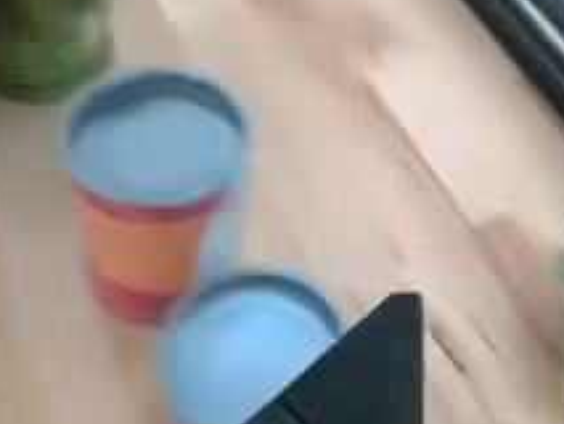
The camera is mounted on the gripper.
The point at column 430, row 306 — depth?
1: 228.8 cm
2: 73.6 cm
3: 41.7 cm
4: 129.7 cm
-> 3: 41.7 cm
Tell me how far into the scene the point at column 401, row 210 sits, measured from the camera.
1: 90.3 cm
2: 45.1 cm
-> 2: 45.1 cm
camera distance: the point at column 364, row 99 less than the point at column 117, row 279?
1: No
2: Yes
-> 1: No
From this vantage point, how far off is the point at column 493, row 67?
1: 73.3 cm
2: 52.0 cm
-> 2: 52.0 cm
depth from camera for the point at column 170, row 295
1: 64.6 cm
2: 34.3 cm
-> 2: 34.3 cm
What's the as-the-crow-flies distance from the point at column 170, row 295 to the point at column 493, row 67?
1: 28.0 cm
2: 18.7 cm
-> 1: 28.0 cm
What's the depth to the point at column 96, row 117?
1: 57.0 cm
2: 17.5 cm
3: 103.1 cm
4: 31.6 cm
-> 4: 31.6 cm
